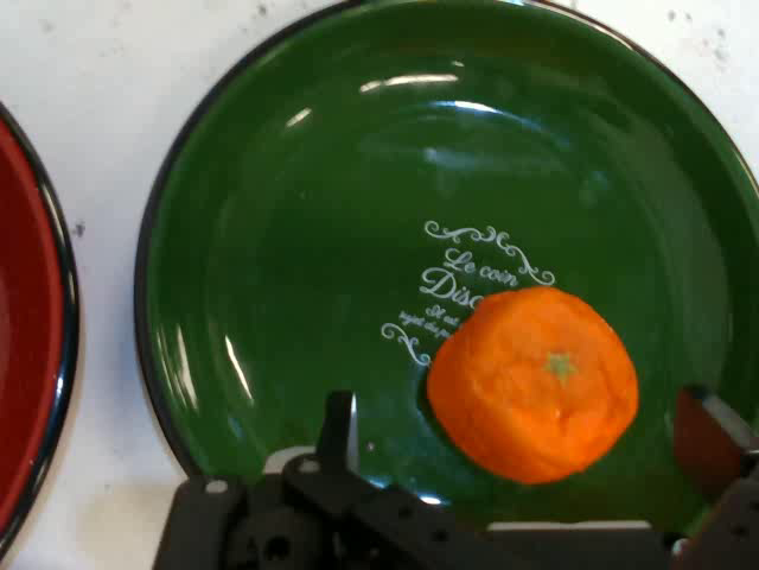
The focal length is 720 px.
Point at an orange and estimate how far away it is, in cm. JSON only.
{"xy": [533, 384], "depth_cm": 21.5}
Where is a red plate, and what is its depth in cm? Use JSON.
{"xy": [23, 356], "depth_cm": 23.3}
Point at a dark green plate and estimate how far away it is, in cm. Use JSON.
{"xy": [297, 238], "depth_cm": 26.6}
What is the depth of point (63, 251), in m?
0.226
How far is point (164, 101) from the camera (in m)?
0.280
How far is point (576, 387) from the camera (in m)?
0.216
